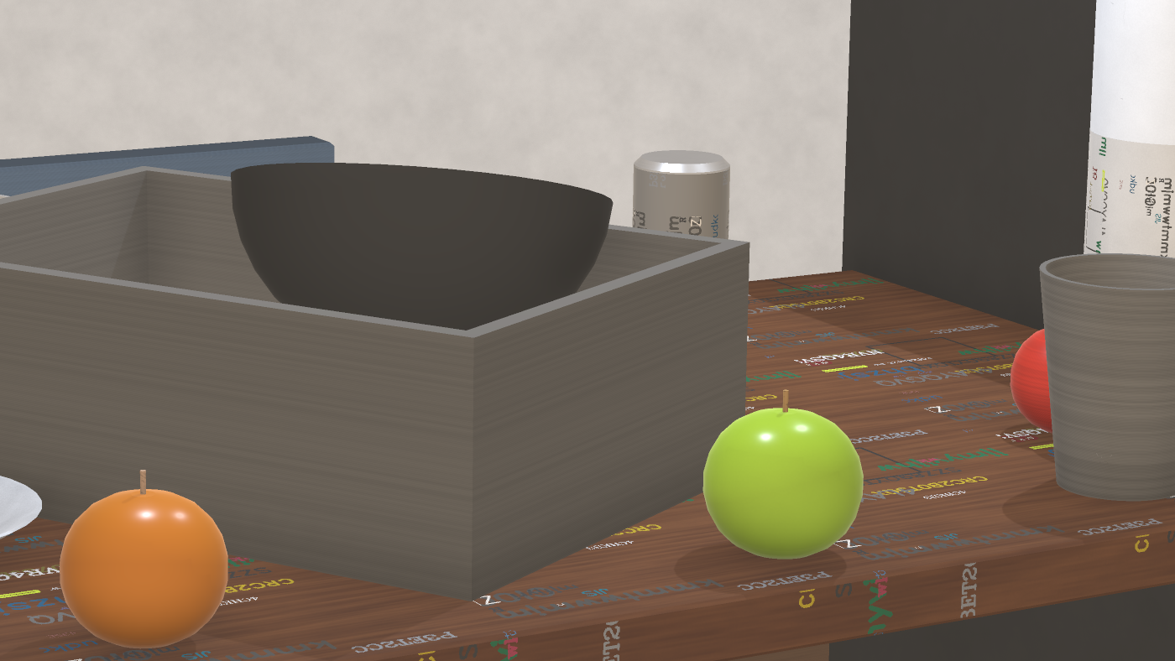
### Can you tell how far the bowl at (416, 239) is from the camera?
Roughly 1.57 meters from the viewpoint.

### Can you tell how far the cup at (1111, 373) is from the camera?
Roughly 1.65 meters from the viewpoint.

### Can you tell how far the spot at (49, 11) is from the camera?
Roughly 4.23 meters from the viewpoint.

### Can you tell how far the spot at (1045, 566) is from the camera?
Roughly 1.59 meters from the viewpoint.

### Can you tell how far the spot at (739, 478) is from the camera?
Roughly 1.53 meters from the viewpoint.

